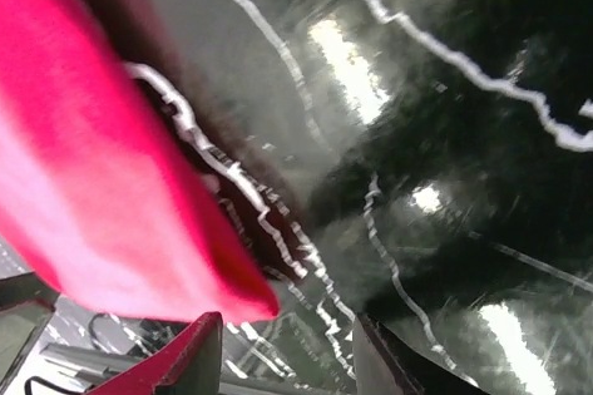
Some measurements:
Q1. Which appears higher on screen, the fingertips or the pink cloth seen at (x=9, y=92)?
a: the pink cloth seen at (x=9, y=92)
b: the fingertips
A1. a

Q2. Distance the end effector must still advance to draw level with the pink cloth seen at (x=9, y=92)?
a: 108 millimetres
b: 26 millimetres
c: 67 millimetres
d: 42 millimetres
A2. d

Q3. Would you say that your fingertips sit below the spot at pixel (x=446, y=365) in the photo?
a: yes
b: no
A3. b

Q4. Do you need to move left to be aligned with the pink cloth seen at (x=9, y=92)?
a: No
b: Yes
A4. b

